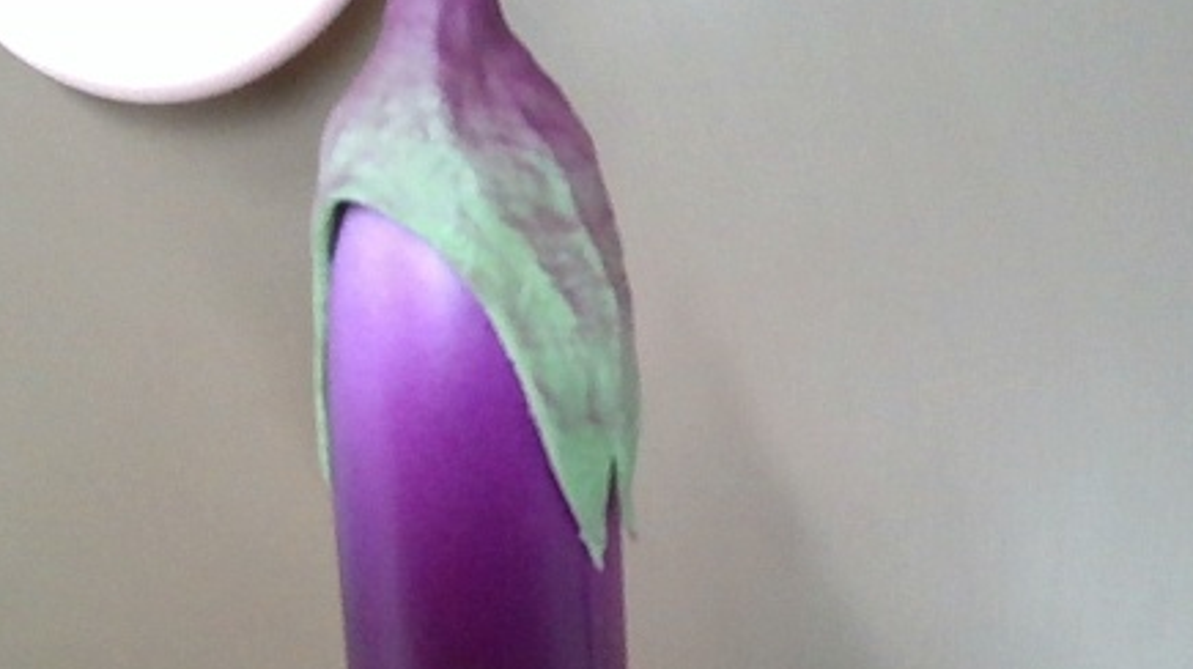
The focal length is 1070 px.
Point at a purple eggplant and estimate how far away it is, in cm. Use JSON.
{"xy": [478, 401], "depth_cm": 10.5}
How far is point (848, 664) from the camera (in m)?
0.396
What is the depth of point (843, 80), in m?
0.347
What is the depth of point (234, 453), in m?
0.423
